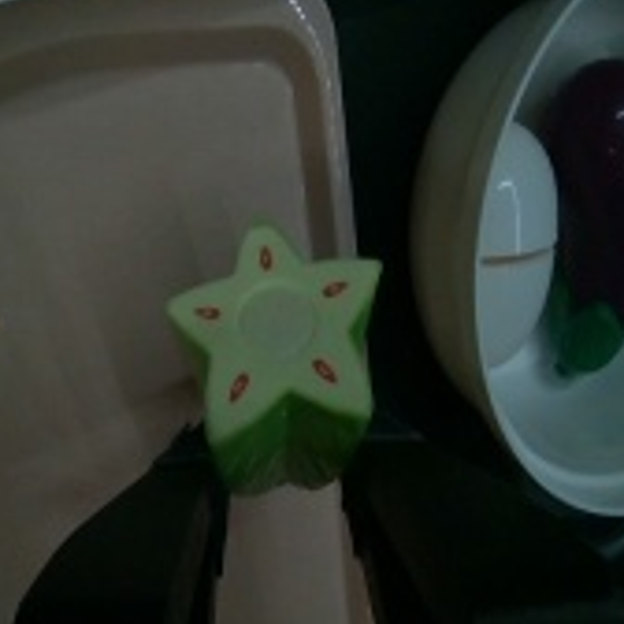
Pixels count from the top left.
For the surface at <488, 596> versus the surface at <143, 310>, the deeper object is the surface at <143, 310>.
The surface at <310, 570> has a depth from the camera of 210 millimeters.
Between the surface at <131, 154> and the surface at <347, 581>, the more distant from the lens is the surface at <347, 581>.
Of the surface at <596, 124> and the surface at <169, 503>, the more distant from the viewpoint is the surface at <596, 124>.
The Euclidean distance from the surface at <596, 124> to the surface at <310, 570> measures 145 millimeters.
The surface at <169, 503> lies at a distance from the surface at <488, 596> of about 50 millimeters.
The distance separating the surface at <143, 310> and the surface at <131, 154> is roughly 35 millimeters.
